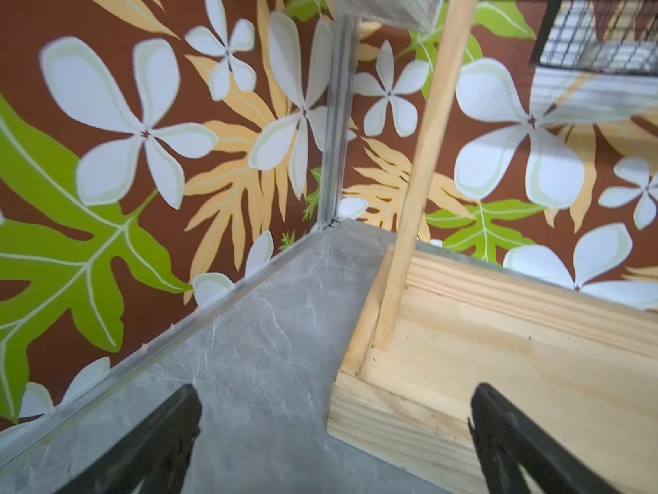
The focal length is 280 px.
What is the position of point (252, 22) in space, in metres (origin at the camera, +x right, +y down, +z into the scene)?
(-0.089, -0.244, 0.322)

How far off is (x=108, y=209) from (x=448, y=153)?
491 mm

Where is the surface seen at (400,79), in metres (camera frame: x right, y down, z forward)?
(0.126, -0.277, 0.483)

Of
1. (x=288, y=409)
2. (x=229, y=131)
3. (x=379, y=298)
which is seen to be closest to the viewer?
(x=288, y=409)

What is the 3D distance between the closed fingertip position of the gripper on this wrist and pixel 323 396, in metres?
0.170

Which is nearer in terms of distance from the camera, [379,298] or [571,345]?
[379,298]

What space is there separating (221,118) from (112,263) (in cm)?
18.4

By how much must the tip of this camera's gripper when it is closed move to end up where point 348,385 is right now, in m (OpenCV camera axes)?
(0.013, 0.044, 0.104)

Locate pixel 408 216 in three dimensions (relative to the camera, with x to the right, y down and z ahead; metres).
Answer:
(0.066, -0.023, 0.225)

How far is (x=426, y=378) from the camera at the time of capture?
26.8 centimetres

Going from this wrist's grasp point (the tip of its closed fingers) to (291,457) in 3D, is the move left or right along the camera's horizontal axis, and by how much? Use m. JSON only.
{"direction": "left", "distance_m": 0.030}

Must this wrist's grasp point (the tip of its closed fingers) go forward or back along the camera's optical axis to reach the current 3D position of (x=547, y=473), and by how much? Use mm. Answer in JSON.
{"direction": "back", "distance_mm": 33}

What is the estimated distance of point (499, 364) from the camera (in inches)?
11.36

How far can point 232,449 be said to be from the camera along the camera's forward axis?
0.208 metres

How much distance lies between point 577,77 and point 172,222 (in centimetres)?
55.7

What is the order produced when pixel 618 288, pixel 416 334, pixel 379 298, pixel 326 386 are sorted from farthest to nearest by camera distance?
pixel 618 288
pixel 416 334
pixel 379 298
pixel 326 386

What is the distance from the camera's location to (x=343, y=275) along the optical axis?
41.1cm

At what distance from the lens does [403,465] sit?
0.203 metres

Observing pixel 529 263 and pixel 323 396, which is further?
pixel 529 263

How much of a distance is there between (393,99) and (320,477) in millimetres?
521

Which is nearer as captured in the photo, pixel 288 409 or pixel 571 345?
pixel 288 409

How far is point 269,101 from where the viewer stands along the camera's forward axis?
0.388 metres

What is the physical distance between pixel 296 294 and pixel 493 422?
297 millimetres

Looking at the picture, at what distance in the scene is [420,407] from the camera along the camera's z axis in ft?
0.622

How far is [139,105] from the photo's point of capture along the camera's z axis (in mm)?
245

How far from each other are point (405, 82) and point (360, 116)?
98mm

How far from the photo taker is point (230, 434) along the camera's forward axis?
216mm
